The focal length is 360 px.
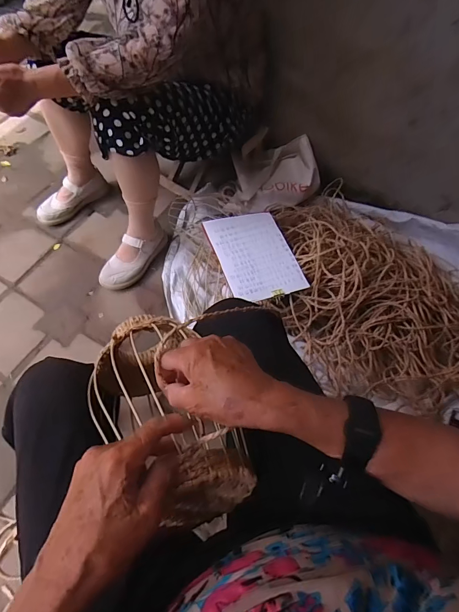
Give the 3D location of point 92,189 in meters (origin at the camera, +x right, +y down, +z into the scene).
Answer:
(-0.451, -0.386, 1.192)

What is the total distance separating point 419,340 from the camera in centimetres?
90.0

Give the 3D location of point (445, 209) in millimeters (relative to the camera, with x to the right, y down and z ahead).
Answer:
(665, -297, 1113)

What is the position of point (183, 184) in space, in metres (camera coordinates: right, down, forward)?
(-0.160, -0.424, 1.263)

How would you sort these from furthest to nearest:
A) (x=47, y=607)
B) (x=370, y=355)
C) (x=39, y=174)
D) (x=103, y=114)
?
(x=39, y=174)
(x=370, y=355)
(x=103, y=114)
(x=47, y=607)

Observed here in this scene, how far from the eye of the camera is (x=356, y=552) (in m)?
0.274

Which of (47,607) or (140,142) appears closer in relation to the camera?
(47,607)

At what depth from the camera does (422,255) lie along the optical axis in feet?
3.433

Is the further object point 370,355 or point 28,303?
point 28,303

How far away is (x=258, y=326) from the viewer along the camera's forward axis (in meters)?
0.506

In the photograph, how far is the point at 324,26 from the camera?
0.883 meters

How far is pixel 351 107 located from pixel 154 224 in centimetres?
64.8

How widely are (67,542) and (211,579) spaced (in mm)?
118

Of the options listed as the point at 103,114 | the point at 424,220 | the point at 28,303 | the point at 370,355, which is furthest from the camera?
the point at 424,220

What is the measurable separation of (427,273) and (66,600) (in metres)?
1.035

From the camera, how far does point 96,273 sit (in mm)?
1078

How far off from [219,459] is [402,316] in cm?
73.7

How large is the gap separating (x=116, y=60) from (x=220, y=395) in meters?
0.652

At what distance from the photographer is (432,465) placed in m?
0.286

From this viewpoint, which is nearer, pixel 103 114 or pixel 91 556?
pixel 91 556

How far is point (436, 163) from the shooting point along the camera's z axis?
3.301 feet

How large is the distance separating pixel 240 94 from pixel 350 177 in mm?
460

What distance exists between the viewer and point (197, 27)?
794mm
